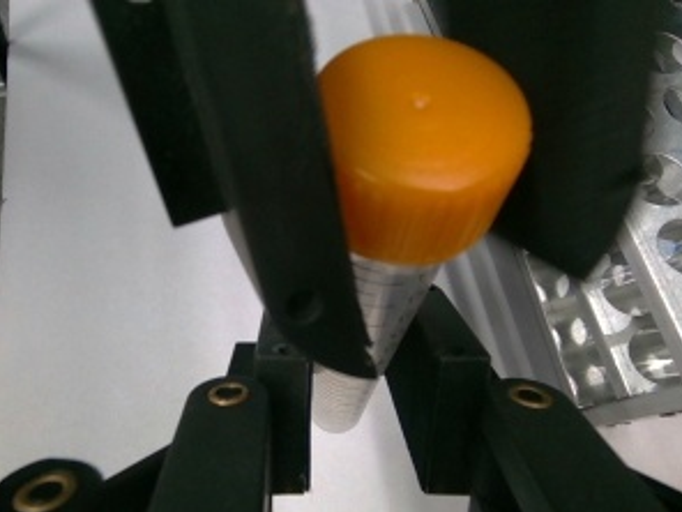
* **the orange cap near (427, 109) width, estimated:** 15 mm
